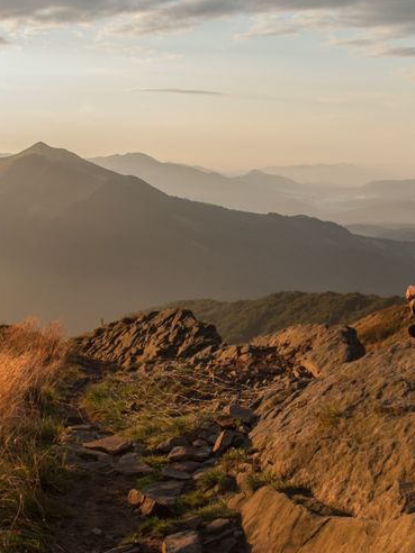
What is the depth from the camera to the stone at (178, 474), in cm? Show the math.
Edge pixels: (161, 471), (192, 477)
True size across the line of sight ≈ 30.8 cm
Apparent size = √((192 - 161)² + (477 - 471)²) = 32 px
Focal length ≈ 650 px
Distance from the camera = focal length · true size / apparent size = 650 · 30.8 / 32 = 625.6 cm
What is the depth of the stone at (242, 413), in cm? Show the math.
Edge pixels: (224, 408), (256, 419)
True size across the line of sight ≈ 39.5 cm
Apparent size = √((256 - 224)² + (419 - 408)²) = 34 px
Distance from the camera = focal length · true size / apparent size = 650 · 39.5 / 34 = 755.1 cm
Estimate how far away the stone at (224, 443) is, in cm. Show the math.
Edge pixels: (231, 429), (216, 455)
True size across the line of sight ≈ 32.0 cm
Apparent size = √((231 - 216)² + (455 - 429)²) = 30 px
Distance from the camera = focal length · true size / apparent size = 650 · 32.0 / 30 = 693.3 cm
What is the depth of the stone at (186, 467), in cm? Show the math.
Edge pixels: (166, 467), (201, 464)
True size across the line of sight ≈ 35.7 cm
Apparent size = √((201 - 166)² + (467 - 464)²) = 35 px
Distance from the camera = focal length · true size / apparent size = 650 · 35.7 / 35 = 663.0 cm
